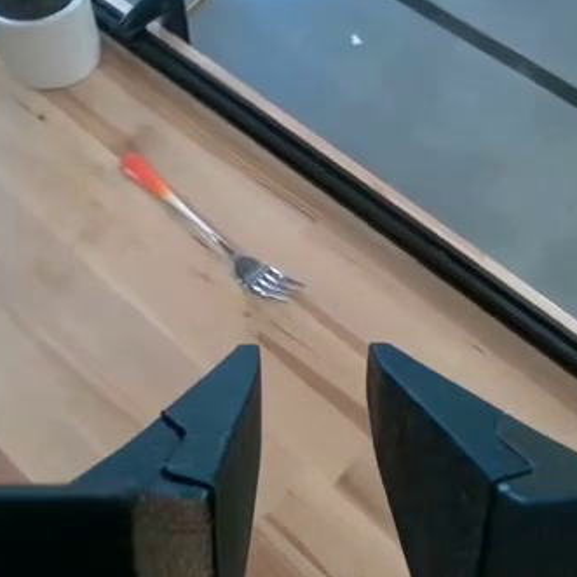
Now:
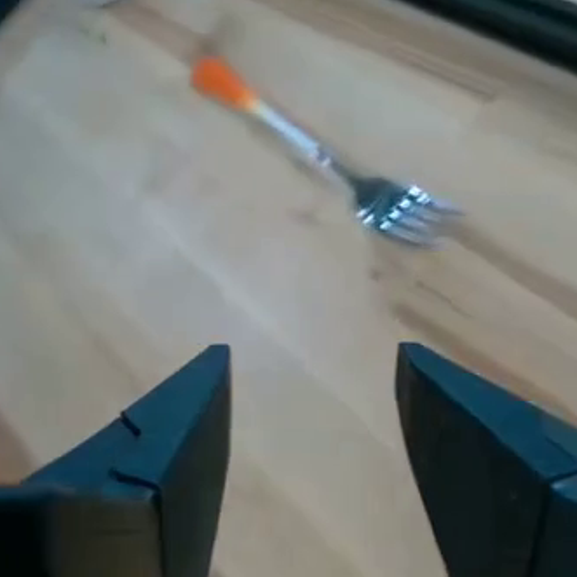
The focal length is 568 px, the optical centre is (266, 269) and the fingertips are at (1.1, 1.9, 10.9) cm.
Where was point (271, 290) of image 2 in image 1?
[177, 318]
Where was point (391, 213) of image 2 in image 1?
[258, 280]
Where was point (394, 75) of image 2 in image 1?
[260, 195]
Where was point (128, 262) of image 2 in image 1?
[65, 289]
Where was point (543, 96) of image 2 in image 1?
[341, 225]
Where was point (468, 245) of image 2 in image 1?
[300, 304]
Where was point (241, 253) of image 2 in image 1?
[156, 292]
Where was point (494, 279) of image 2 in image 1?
[314, 324]
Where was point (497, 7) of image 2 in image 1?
[320, 170]
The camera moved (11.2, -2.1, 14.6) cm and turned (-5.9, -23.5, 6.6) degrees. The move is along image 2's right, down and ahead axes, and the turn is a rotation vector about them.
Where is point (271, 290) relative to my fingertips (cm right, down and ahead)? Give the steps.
Same point in image 1: (177, 318)
Lens distortion: small
With the camera's turn undone = (177, 318) rotated by (5.9, 23.5, -6.6) degrees = (416, 255)
Parallax in x = 416 - 271 = 145 px
Pixels from centre = 416 - 266 = 150 px
Depth = (focal length · move right - pixels from centre · move ahead) / parallax = (568 · 11.2 - 150 · 14.6) / 145 = (6361.6 - 2190) / 145 = 4171.6 / 145 = 28.8 cm
Right of the camera = (x - centre x) · depth / focal length = (271 - 266) · 28.8 / 568 = 0.3 cm
Down from the camera = (y - centre y) · depth / focal length = (290 - 269) · 28.8 / 568 = 1.1 cm
Offset = (right, down, depth) - fingertips = (0.3, 1.1, 28.8) - (1.1, 1.9, 10.9) = (-0.8, -0.8, 17.9) cm
Between the fingers? no
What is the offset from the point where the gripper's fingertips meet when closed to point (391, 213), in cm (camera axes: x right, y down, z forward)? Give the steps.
Same point in image 1: (258, 280)
Lens distortion: small
With the camera's turn undone = (258, 280) rotated by (5.9, 23.5, -6.6) degrees = (501, 206)
Parallax in x = 501 - 391 = 110 px
Pixels from centre = 501 - 266 = 235 px
Depth = (focal length · move right - pixels from centre · move ahead) / parallax = (568 · 11.2 - 235 · 14.6) / 110 = (6361.6 - 3431) / 110 = 2930.6 / 110 = 26.6 cm
Right of the camera = (x - centre x) · depth / focal length = (391 - 266) · 26.6 / 568 = 5.9 cm
Down from the camera = (y - centre y) · depth / focal length = (213 - 269) · 26.6 / 568 = -2.6 cm
Offset = (right, down, depth) - fingertips = (5.9, -2.6, 26.6) - (1.1, 1.9, 10.9) = (4.8, -4.5, 15.7) cm
Between the fingers? no
